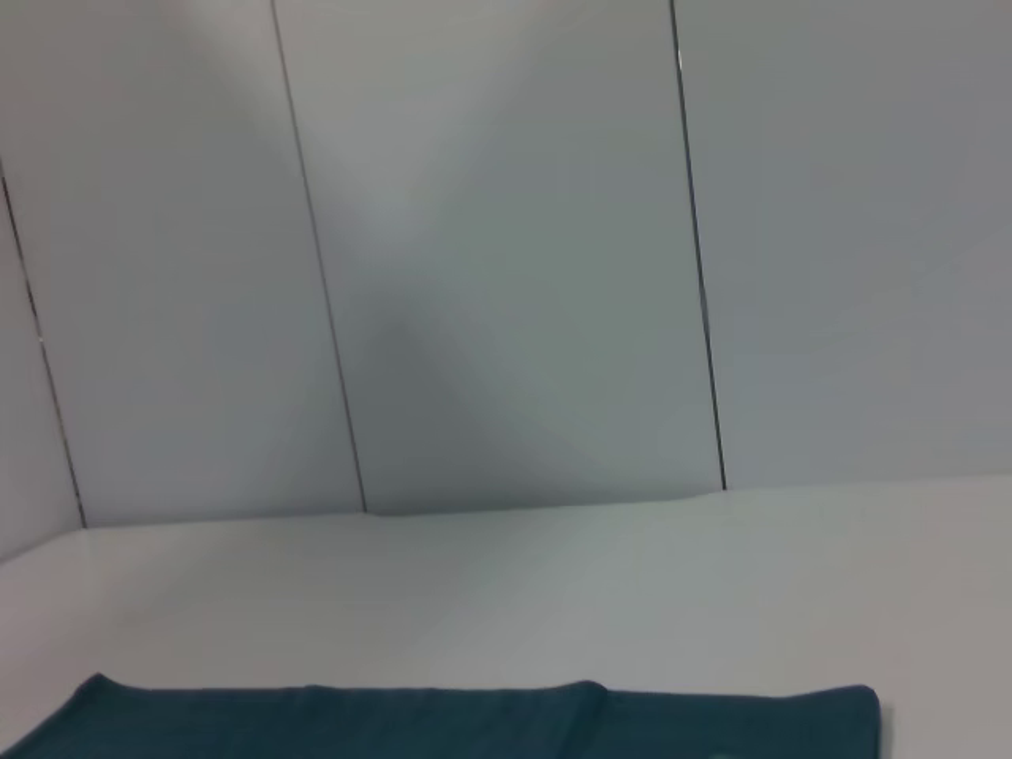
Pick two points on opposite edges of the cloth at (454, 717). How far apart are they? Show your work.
True span ≈ 53.2 cm
Edges: (51, 717), (878, 717)
Span in the image = 878 − 51 = 827 px
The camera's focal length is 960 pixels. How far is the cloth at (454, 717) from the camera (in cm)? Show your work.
Depth = focal length × true span ÷ span in the image = 960 × 53.2 ÷ 827 = 61.8 cm
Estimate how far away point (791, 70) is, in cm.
80.8
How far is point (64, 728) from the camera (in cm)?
64.6
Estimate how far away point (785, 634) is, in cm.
62.1
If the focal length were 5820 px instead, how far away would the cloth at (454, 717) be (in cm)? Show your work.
Depth = focal length × true span ÷ span in the image = 5820 × 53.2 ÷ 827 = 374.4 cm
